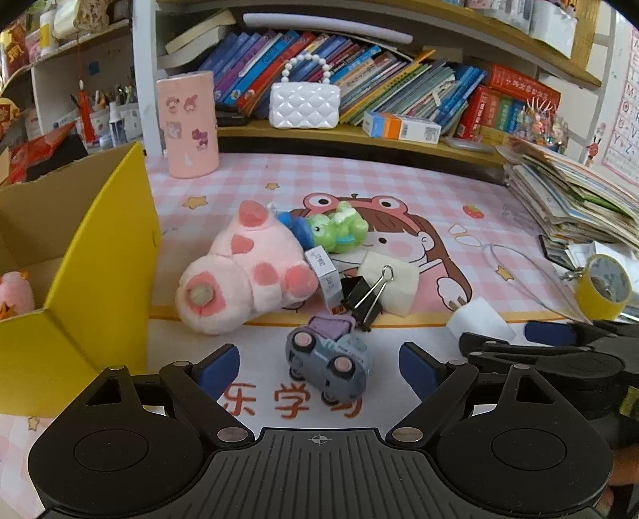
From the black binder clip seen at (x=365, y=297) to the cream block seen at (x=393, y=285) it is 3.2 centimetres.
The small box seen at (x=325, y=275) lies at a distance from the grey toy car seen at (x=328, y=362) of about 6.4 centimetres.
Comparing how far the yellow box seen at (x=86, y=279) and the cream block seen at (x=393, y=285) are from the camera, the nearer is the yellow box.
